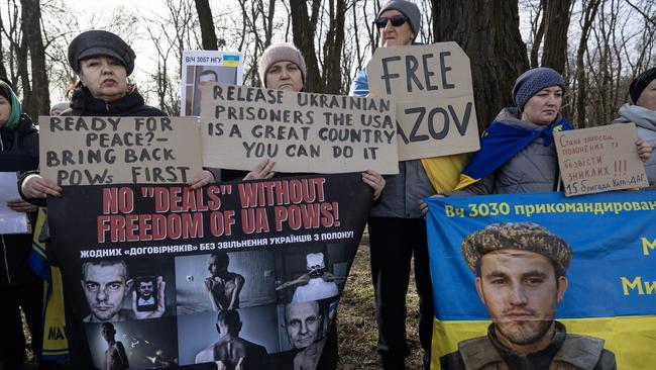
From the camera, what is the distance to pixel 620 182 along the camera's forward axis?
317 cm

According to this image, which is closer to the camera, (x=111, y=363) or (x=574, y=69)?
(x=111, y=363)

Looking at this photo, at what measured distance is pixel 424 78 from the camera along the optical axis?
324 centimetres

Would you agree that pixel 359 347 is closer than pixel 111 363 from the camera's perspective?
No

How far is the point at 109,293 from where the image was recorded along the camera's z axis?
9.01 ft

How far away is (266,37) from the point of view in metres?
22.1

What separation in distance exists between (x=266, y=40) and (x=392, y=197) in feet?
65.2

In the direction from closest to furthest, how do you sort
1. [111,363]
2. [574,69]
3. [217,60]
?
[111,363] → [217,60] → [574,69]

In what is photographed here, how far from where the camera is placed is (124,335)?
9.02 ft

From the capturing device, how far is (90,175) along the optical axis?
2.75 metres

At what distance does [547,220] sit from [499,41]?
6.37ft

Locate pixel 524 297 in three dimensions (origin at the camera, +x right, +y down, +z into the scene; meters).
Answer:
(1.08, 0.62, 2.97)

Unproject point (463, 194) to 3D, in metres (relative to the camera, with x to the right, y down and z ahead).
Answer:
(0.80, 0.06, 3.20)

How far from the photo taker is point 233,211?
288cm

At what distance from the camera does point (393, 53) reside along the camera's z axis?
321 cm

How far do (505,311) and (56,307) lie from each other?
286cm

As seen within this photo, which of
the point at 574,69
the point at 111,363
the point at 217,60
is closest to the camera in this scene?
the point at 111,363

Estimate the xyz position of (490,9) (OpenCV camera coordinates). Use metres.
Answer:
(1.33, -1.43, 4.43)

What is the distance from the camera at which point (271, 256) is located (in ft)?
9.52

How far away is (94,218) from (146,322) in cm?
59

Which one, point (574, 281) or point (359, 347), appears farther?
point (359, 347)

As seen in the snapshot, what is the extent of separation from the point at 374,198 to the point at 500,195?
0.73 m

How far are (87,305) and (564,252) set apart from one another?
8.51 feet
